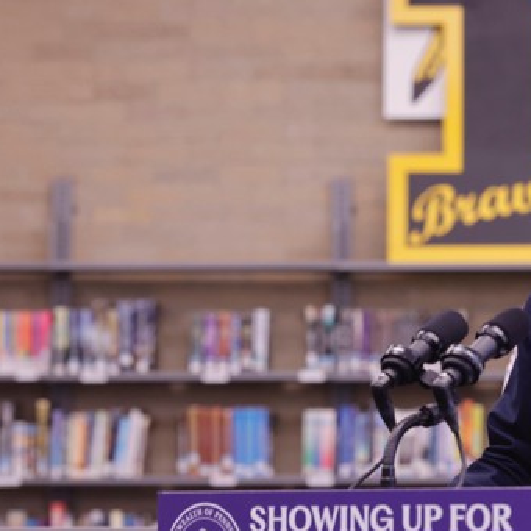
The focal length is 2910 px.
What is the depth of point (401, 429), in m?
3.42
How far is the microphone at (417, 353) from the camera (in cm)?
345.9
